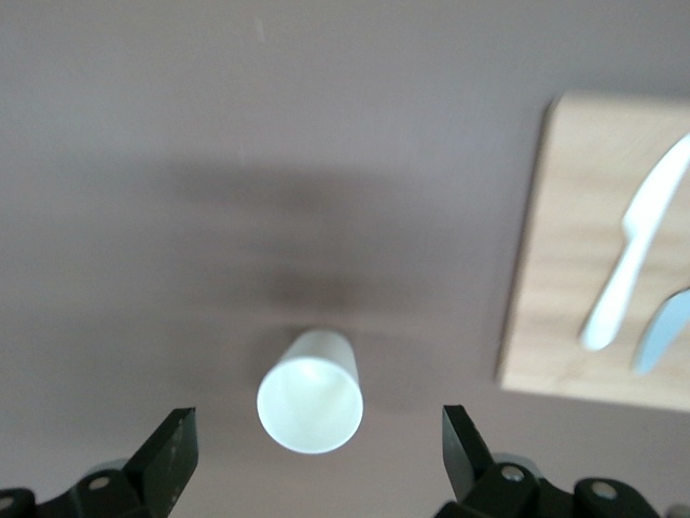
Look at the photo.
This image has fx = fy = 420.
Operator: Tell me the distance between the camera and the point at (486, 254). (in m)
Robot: 0.338m.
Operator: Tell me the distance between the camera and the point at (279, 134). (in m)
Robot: 0.327m.
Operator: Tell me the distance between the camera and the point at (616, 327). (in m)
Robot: 0.331m.
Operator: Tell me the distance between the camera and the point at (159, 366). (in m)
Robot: 0.382m.
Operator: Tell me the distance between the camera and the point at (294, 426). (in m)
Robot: 0.315m.
